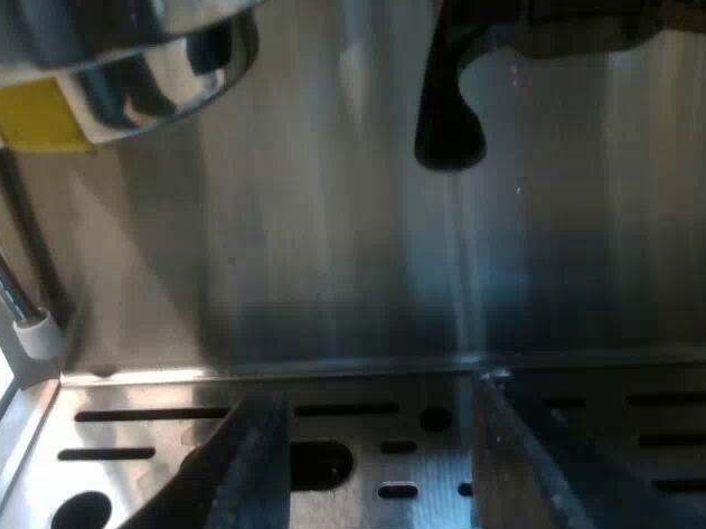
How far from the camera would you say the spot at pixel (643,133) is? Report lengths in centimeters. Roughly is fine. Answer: 18cm
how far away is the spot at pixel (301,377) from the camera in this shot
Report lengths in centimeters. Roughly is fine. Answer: 24cm
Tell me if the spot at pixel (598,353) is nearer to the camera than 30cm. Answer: yes
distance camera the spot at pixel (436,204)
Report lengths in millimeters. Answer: 202mm
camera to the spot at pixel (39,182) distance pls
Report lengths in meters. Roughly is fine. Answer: 0.21m
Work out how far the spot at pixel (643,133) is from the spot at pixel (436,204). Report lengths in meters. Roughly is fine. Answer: 0.06m
